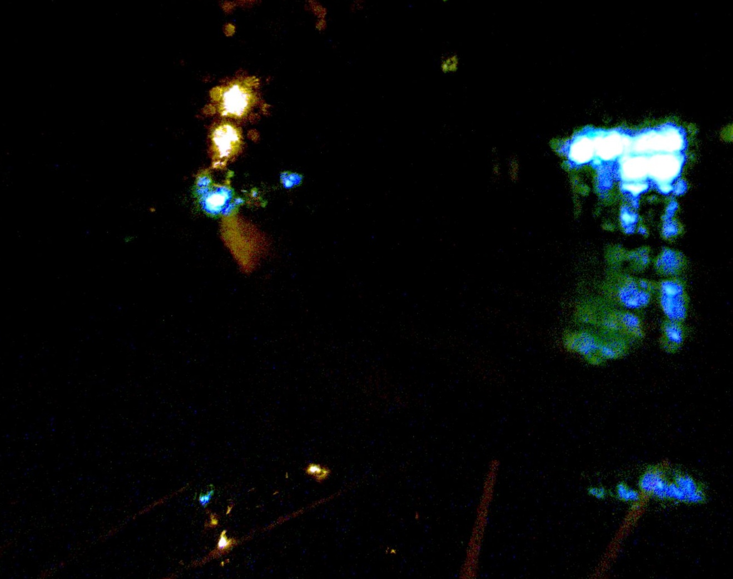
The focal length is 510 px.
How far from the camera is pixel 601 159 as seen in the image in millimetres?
12484

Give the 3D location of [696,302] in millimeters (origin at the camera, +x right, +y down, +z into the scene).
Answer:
(4755, 281, 6509)

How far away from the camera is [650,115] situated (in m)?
11.3

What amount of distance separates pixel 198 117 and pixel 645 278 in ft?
30.7

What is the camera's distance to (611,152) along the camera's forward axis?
12.2m

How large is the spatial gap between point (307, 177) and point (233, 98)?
20999 millimetres

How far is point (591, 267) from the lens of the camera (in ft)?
33.1

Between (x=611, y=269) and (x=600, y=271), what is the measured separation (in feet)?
1.45

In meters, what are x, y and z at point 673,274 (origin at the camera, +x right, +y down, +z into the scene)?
(5.91, -0.18, 8.72)

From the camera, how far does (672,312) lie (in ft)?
20.1

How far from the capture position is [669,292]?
7301mm

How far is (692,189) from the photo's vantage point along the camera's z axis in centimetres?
1021

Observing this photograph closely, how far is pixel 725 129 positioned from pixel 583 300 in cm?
600

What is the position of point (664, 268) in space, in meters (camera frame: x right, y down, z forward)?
(6.06, -0.30, 9.21)

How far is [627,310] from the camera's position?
6453 mm

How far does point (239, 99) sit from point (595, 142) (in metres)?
32.0

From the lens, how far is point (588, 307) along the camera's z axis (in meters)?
6.78
